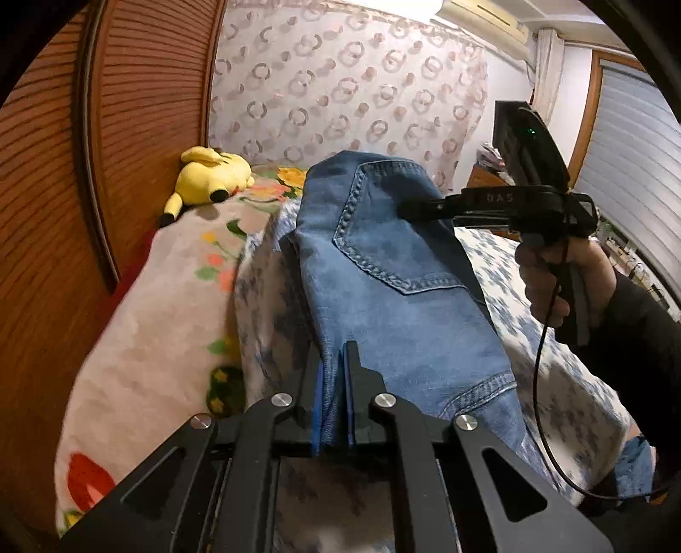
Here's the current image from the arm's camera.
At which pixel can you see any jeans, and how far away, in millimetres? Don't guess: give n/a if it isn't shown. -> [396, 272], 175mm
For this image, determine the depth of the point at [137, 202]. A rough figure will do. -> 542mm
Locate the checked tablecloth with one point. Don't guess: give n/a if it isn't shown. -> n/a
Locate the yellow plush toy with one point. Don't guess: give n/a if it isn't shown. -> [211, 175]
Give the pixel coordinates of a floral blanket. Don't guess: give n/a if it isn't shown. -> [170, 298]
